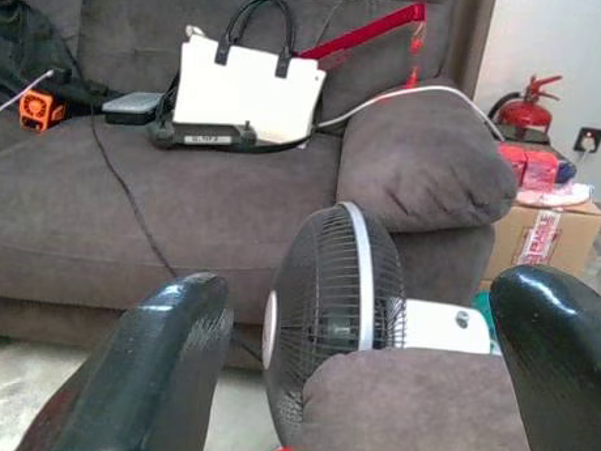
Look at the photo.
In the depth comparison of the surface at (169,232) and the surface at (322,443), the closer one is the surface at (322,443).
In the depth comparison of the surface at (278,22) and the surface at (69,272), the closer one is the surface at (69,272).
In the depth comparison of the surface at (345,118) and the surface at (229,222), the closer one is the surface at (229,222).
